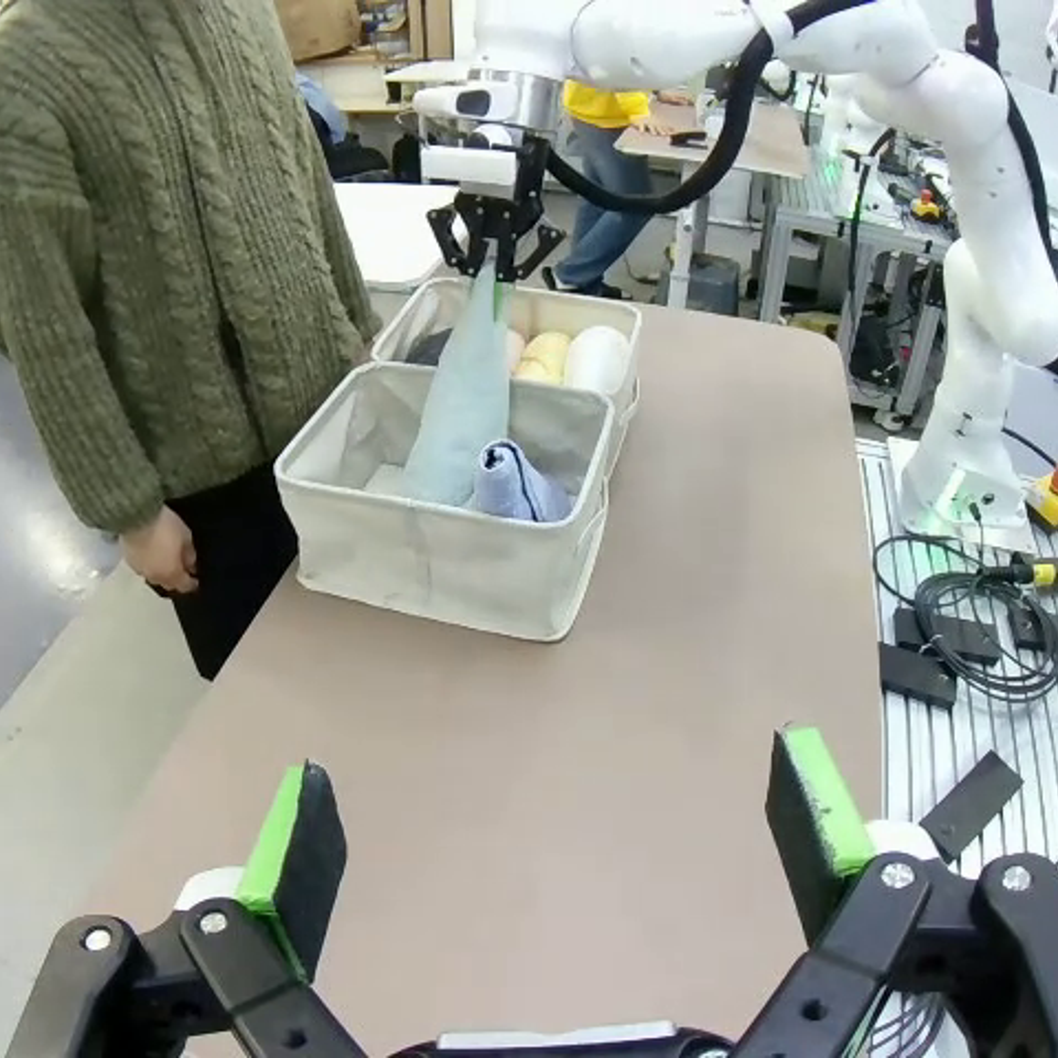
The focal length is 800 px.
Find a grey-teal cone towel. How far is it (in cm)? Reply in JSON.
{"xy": [463, 393], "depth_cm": 72.0}
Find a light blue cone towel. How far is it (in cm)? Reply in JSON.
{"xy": [516, 477], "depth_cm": 64.2}
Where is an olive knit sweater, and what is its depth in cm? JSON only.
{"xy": [153, 241], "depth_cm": 69.4}
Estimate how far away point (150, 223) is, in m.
0.683
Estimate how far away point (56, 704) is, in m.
1.733
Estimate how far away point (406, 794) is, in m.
0.611
